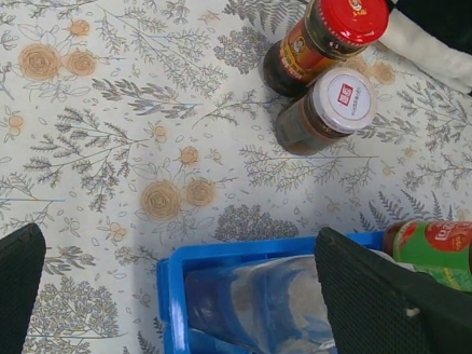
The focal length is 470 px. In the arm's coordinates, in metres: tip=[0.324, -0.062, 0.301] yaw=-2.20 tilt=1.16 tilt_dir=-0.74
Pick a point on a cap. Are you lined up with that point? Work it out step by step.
Cap: at (342, 91)
Going straight down, the gripper lands at: (102, 277)
Gap right in the picture ≈ 0.199 m
Gap up in the picture ≈ 0.165 m
Picture right, in the arm's axes = (cos(yaw), sin(yaw)) = (cos(-2.20), sin(-2.20)) = (-0.589, -0.808)
Picture up, in the arm's axes = (-sin(yaw), cos(yaw)) = (0.808, -0.589)
Move = gap right × picture right + gap up × picture up = 0.199 × (-0.589, -0.808) + 0.165 × (0.808, -0.589) = (0.016, -0.258) m
New position = tip + move = (0.324, -0.062) + (0.016, -0.258) = (0.340, -0.320) m
Length of the move = √(0.016² + (-0.258)²) = 0.258 m
Lined up (within 0.02 m)? 0.258 ≥ 0.02, so no
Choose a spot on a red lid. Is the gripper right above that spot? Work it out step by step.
Red lid: at (351, 2)
Going straight down, the gripper lands at: (102, 277)
Gap right in the picture ≈ 0.188 m
Gap up in the picture ≈ 0.227 m
Picture right, in the arm's axes = (cos(yaw), sin(yaw)) = (cos(-2.20), sin(-2.20)) = (-0.589, -0.808)
Picture up, in the arm's axes = (-sin(yaw), cos(yaw)) = (0.808, -0.589)
Move = gap right × picture right + gap up × picture up = 0.188 × (-0.589, -0.808) + 0.227 × (0.808, -0.589) = (0.073, -0.286) m
New position = tip + move = (0.324, -0.062) + (0.073, -0.286) = (0.397, -0.348) m
Length of the move = √(0.073² + (-0.286)²) = 0.295 m
Lined up (within 0.02 m)? 0.295 ≥ 0.02, so no
